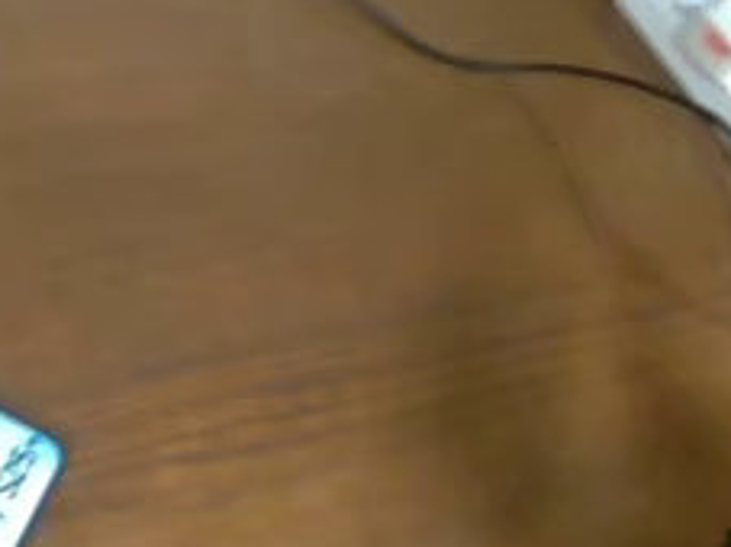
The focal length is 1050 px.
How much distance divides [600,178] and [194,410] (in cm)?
29.0

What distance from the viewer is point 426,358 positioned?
1.502ft

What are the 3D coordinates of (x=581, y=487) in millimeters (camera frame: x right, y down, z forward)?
(88, 89, 455)

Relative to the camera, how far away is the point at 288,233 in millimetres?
465

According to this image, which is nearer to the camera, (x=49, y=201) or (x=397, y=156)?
(x=49, y=201)

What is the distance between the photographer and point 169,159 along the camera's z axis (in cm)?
45.8

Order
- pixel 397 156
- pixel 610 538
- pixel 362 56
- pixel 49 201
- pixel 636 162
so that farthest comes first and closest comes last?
pixel 636 162 → pixel 362 56 → pixel 397 156 → pixel 610 538 → pixel 49 201

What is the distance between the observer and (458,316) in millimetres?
479

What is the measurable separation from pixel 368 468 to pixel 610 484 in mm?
115

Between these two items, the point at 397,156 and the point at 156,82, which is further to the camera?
the point at 397,156

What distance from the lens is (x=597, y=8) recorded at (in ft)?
2.269

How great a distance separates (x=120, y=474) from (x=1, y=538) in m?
0.049

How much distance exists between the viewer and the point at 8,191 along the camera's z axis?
0.411 m

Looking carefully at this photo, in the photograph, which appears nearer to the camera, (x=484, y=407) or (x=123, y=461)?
(x=123, y=461)

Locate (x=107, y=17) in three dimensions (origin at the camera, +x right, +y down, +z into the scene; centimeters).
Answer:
(-12.5, -12.4, 49.1)

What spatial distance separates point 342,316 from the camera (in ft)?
1.476

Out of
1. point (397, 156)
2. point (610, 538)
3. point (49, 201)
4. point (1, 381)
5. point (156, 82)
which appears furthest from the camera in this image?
point (397, 156)

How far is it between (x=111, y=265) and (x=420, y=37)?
25.7 cm

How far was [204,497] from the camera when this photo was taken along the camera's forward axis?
1.230ft

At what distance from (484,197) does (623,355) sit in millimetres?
100

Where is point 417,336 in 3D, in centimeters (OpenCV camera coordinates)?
(2.1, 2.7, 46.2)

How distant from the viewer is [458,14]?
0.619 m
